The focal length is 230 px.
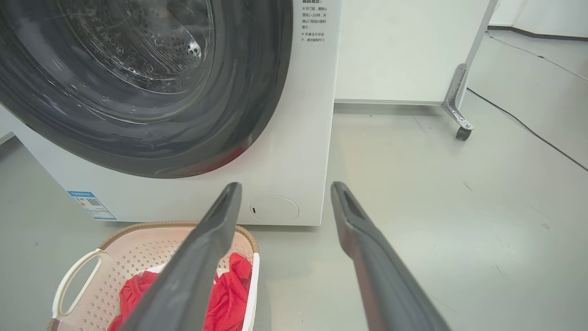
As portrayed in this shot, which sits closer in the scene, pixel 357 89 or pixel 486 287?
pixel 486 287

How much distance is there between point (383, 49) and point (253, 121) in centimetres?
76.7

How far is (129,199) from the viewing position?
51.4cm

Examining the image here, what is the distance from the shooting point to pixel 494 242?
0.555 m

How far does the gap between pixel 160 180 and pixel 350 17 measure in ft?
2.710

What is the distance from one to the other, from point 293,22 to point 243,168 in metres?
0.255

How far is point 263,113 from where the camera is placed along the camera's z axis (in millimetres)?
349

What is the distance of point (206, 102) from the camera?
0.348m

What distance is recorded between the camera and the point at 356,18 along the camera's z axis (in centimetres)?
80.0

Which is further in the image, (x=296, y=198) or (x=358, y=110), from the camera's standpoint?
(x=358, y=110)

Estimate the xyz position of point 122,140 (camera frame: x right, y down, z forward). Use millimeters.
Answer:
(-293, -70, 378)

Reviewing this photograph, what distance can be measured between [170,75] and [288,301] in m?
0.466

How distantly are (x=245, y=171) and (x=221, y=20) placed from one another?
246mm

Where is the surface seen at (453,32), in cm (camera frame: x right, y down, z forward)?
(57.9, -54.6, 80.2)

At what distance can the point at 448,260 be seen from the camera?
52.3cm

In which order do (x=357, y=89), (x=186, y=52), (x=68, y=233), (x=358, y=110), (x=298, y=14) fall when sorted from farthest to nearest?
(x=358, y=110)
(x=357, y=89)
(x=68, y=233)
(x=186, y=52)
(x=298, y=14)

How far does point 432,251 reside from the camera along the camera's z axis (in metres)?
0.541

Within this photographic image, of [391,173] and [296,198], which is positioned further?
[391,173]

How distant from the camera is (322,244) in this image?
0.557 m

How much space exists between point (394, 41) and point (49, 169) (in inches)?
43.08

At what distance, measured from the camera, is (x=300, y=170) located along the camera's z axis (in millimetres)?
445

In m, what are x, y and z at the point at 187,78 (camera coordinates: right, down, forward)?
(-0.169, -0.163, 0.352)

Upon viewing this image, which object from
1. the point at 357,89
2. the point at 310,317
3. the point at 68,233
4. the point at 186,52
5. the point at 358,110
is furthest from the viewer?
the point at 358,110
